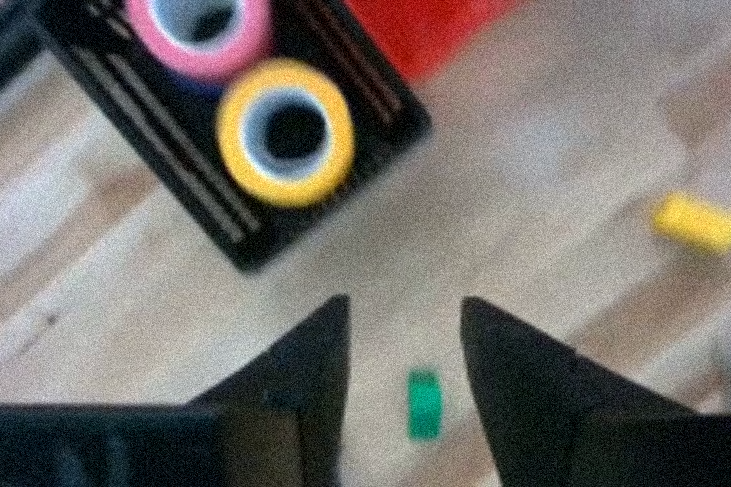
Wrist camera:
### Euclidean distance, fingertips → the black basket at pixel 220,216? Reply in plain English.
Straight-line range from the fingertips to the black basket at pixel 220,216: 136 mm.

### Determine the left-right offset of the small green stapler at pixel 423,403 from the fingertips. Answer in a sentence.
Relative to the jaws, the side-to-side position of the small green stapler at pixel 423,403 is 23 mm to the right.

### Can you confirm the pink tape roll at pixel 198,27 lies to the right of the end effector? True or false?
false

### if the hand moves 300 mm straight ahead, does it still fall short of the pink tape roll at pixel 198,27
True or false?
false

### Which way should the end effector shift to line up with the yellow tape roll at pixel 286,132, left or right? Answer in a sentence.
For alignment with the yellow tape roll at pixel 286,132, the direction of travel is left.

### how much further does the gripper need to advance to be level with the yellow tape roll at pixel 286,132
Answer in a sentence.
For the fingertips to be even with the yellow tape roll at pixel 286,132, the arm must advance 140 mm.

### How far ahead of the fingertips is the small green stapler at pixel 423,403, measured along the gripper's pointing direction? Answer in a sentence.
Looking down the gripper's axis, the fingertips are behind the small green stapler at pixel 423,403 by 109 mm.

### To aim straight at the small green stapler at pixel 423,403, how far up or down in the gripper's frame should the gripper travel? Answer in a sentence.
The TCP, moving up or down in the tool frame to center on the small green stapler at pixel 423,403, needs to go 114 mm down.

